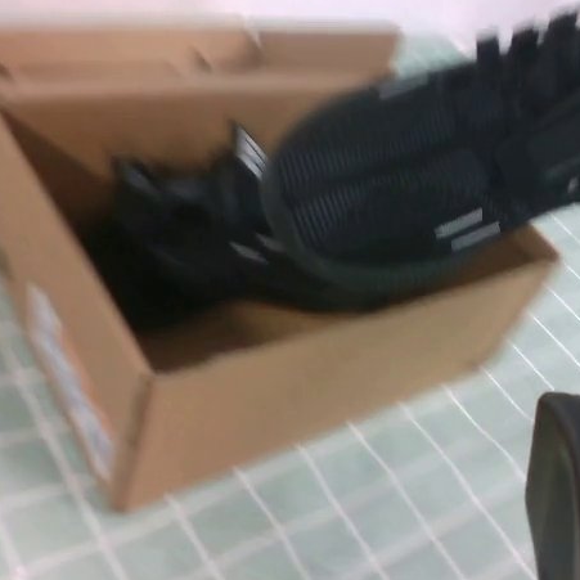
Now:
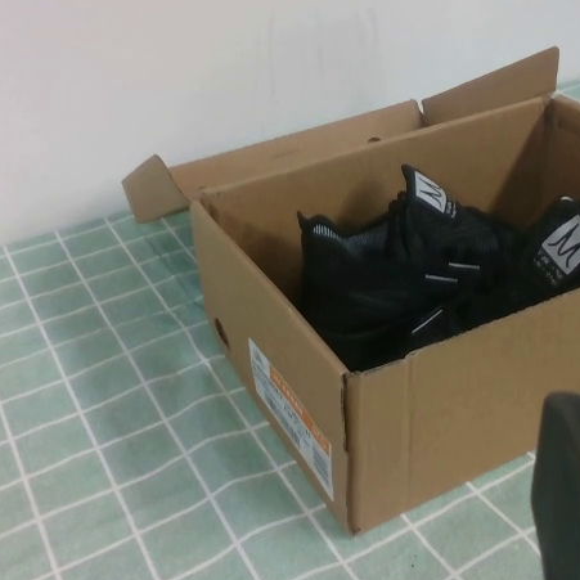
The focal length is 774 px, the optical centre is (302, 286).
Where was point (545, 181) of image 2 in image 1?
hidden
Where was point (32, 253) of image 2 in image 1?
out of view
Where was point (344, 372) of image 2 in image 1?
[144, 371]
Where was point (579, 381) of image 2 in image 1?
[357, 386]
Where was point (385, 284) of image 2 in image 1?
[195, 250]
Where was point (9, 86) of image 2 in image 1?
out of view
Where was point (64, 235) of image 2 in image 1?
out of view
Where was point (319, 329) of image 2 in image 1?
[114, 279]
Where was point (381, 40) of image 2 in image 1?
out of view
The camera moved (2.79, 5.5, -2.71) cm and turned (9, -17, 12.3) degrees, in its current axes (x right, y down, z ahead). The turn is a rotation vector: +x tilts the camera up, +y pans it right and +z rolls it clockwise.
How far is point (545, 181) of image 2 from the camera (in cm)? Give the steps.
Same point in image 1: hidden, so can't triangulate
Depth by eye ≈ 63.4 cm
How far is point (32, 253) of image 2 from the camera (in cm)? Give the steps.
Same point in image 1: out of view, so can't triangulate
Depth by eye ≈ 69.1 cm
